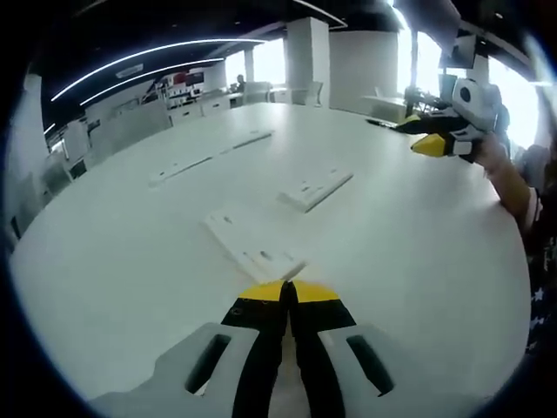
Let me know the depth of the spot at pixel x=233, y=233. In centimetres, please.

17.5 cm

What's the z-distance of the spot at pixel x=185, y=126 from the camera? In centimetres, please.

68.1 cm

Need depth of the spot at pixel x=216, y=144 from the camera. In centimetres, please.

39.8 cm

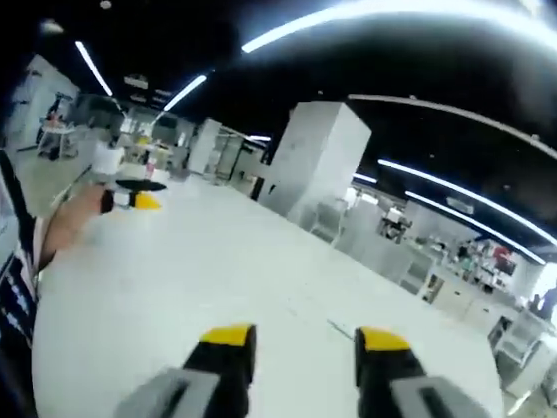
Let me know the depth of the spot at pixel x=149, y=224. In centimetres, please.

54.9 cm

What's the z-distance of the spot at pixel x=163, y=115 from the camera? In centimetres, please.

493.8 cm

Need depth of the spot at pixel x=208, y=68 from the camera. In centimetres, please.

309.1 cm

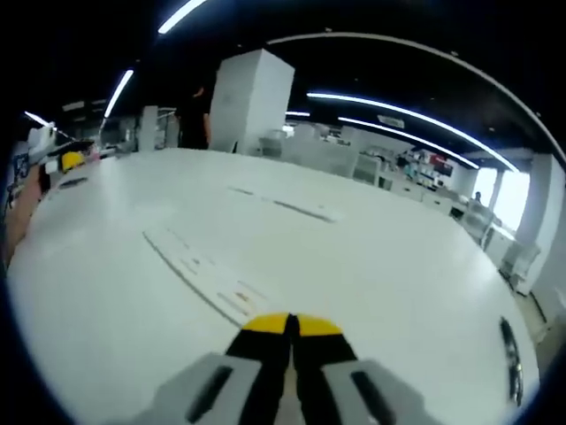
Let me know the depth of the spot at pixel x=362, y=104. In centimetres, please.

370.8 cm

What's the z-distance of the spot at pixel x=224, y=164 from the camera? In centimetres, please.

68.4 cm

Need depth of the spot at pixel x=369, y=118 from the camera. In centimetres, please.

379.6 cm

